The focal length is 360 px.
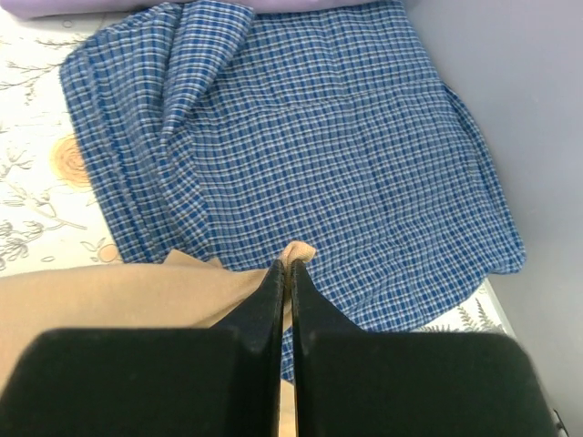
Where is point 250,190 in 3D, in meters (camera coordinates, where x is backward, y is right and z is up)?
(-0.247, -0.028, 0.022)

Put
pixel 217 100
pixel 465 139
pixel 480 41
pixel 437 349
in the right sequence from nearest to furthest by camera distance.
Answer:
pixel 437 349 → pixel 217 100 → pixel 480 41 → pixel 465 139

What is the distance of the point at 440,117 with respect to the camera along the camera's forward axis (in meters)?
0.293

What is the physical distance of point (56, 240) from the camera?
0.228 meters

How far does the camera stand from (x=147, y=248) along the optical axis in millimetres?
229

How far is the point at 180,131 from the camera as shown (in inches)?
8.80

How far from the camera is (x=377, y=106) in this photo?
0.280 metres

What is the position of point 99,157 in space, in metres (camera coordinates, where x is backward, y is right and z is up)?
(-0.234, -0.127, 0.043)

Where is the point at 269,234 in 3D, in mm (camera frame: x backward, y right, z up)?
(-243, -15, -8)

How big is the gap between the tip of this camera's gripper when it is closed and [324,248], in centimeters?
10.1

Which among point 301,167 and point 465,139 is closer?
point 301,167

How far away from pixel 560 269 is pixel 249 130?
28.0cm

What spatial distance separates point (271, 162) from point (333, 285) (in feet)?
0.313

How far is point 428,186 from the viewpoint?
283mm

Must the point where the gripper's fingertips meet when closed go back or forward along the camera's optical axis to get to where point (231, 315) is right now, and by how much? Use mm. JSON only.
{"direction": "back", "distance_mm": 61}

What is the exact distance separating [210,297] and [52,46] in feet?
0.695

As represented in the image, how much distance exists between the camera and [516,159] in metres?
0.288

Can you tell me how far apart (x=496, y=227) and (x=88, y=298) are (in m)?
0.289

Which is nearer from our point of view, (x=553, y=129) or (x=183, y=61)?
(x=183, y=61)

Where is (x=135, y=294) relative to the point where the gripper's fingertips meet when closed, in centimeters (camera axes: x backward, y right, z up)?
(-2.5, -7.5, -1.6)

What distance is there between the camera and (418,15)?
303 millimetres

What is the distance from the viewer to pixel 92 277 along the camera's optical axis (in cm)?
17.4

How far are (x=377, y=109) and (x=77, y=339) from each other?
0.280 metres

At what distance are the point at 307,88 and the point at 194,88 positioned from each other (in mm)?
86

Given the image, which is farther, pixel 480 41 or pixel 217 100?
pixel 480 41

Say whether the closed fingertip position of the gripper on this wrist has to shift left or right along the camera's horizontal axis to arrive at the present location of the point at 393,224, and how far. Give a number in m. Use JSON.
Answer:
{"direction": "right", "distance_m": 0.079}

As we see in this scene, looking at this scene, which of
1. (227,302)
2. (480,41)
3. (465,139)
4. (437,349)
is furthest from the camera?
(465,139)
